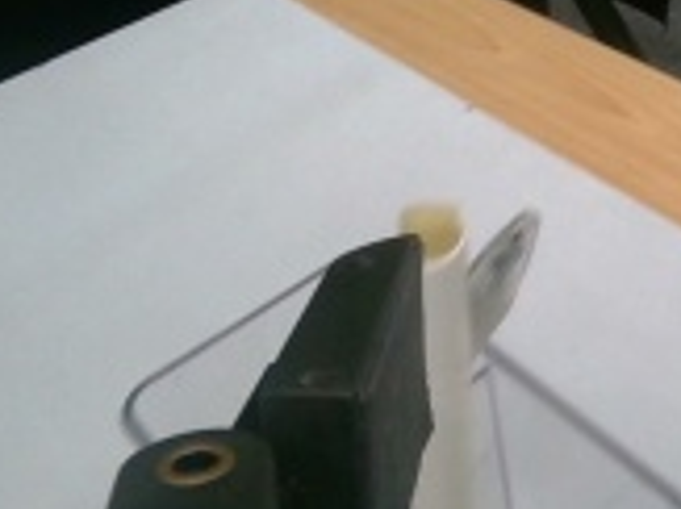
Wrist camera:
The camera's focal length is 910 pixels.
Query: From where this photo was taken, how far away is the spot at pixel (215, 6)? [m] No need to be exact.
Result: roughly 0.51 m
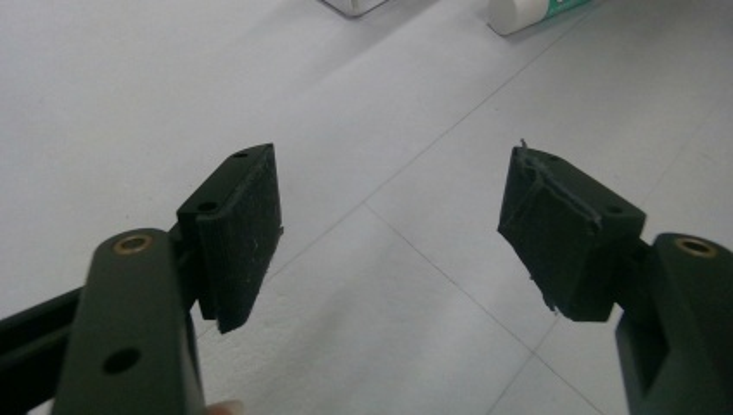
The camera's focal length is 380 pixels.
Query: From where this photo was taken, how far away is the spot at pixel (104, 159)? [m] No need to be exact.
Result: roughly 0.18 m
